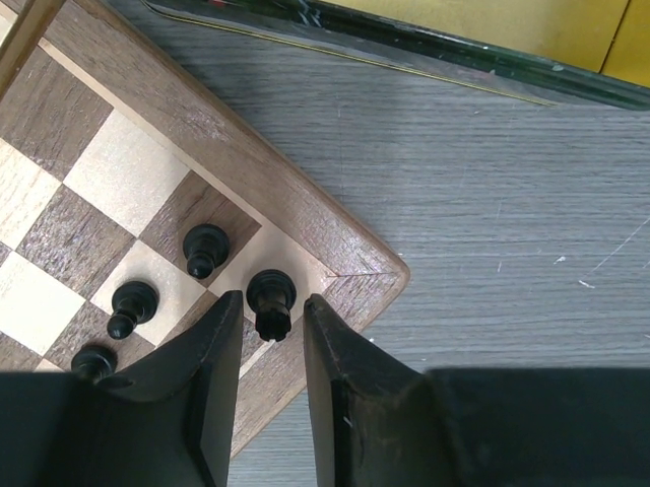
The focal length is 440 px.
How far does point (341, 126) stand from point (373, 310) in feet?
0.229

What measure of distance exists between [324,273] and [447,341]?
0.078 metres

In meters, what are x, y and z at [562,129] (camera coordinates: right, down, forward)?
(0.090, -0.044, 0.179)

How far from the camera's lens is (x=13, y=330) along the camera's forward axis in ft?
0.483

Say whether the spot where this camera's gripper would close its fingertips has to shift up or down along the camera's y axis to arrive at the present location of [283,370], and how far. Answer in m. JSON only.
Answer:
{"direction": "down", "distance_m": 0.029}

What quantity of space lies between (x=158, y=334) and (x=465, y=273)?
0.127m

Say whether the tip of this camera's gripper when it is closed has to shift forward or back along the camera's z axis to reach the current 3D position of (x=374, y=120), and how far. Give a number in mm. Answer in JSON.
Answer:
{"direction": "forward", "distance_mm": 20}

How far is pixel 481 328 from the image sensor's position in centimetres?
20.1

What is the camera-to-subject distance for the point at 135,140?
0.441ft

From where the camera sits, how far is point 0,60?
121 mm

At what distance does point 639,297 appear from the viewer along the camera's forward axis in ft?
0.677

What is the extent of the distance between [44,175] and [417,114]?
0.436 ft

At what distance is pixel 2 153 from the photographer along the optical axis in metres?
0.129

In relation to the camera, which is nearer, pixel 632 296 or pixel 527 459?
pixel 527 459

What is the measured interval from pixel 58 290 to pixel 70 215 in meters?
0.028

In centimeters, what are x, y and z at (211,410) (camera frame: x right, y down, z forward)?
(-2.2, 3.3, 8.3)

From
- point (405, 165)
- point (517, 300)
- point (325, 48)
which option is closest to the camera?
point (325, 48)

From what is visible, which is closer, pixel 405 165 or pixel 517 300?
pixel 405 165

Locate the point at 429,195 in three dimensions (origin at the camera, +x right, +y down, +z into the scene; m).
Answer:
(0.041, -0.019, 0.180)

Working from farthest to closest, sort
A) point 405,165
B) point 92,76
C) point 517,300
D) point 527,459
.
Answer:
point 517,300 → point 405,165 → point 92,76 → point 527,459

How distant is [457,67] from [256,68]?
68 millimetres

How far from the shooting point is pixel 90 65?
126 millimetres

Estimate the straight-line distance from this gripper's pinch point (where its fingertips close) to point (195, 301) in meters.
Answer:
0.028

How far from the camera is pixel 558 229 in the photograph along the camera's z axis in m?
0.191

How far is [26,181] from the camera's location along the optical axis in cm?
13.3

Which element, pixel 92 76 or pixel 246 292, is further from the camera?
pixel 246 292

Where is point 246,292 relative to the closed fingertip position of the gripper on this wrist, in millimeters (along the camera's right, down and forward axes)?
(-9, -3, 5)
